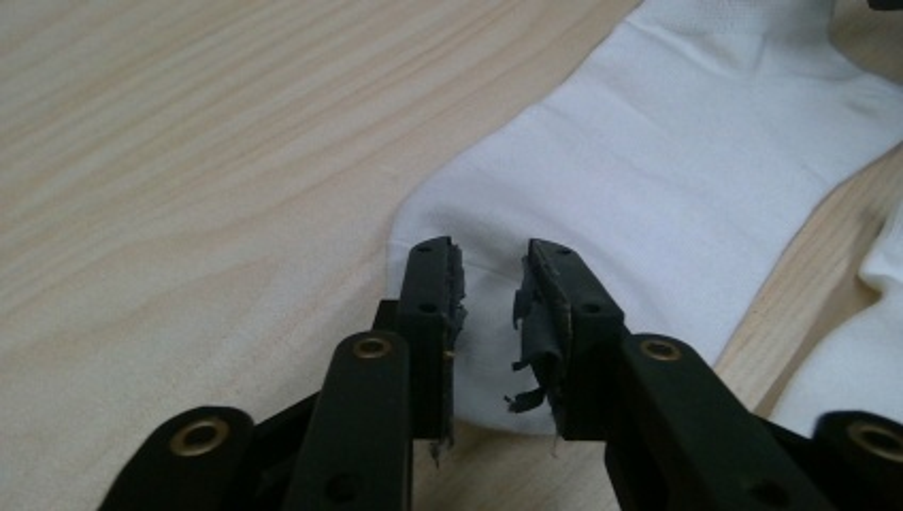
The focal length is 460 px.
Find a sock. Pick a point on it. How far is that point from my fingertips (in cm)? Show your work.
Where the fingertips would meet: pixel (491, 286), depth ≈ 11.4 cm
Sock: pixel (665, 169), depth ≈ 14.0 cm
Ahead = object depth - fingertip depth = 14.0 - 11.4 = 2.6 cm
Right of the fingertips ≈ 5.5 cm
Down from the fingertips ≈ -3.4 cm
Total distance = sqrt(ahead^2 + right^2 + down^2) = sqrt(2.6^2 + 5.5^2 + (-3.4)^2) = 7.0 cm
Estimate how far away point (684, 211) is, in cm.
13.3
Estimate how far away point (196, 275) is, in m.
0.11
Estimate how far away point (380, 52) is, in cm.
15.3
